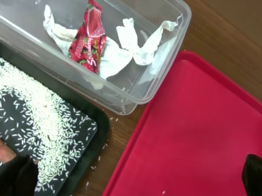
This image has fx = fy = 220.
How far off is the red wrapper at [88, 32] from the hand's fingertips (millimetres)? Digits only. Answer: 293
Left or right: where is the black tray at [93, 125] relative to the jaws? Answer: left
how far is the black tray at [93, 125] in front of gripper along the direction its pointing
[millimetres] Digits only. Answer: 209
